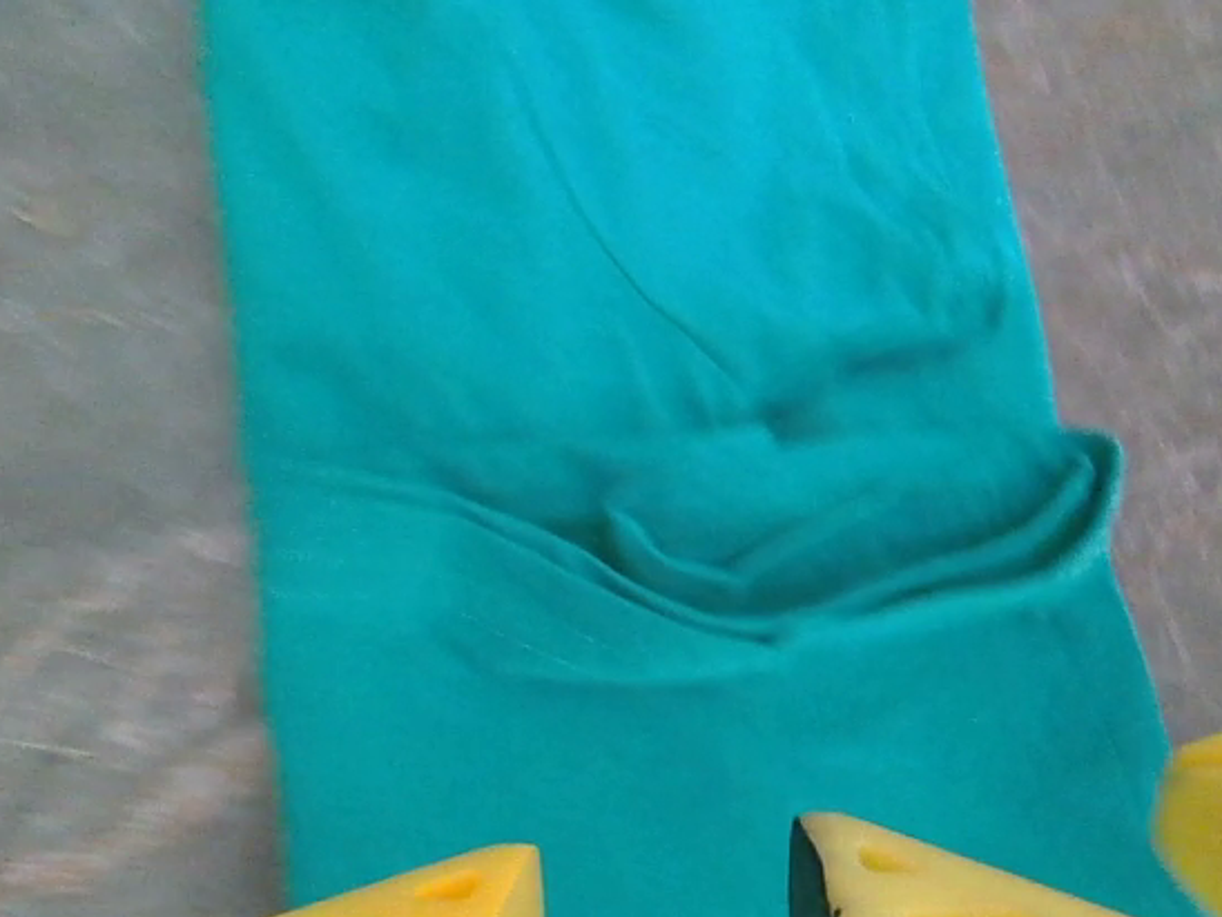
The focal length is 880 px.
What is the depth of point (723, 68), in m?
0.217
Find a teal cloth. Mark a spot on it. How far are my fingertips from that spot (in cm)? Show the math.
Where the fingertips would meet: at (664, 862), depth ≈ 9.4 cm
Teal cloth: at (681, 514), depth ≈ 18.2 cm
Ahead = object depth − fingertip depth = 18.2 − 9.4 = 8.8 cm
Right of the fingertips ≈ 0.5 cm
Down from the fingertips ≈ -4.0 cm
Straight-line distance = √(ahead² + right² + down²) = √(8.8² + 0.5² + (-4.0)²) = 9.7 cm
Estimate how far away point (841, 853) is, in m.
0.081
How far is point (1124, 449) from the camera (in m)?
0.247
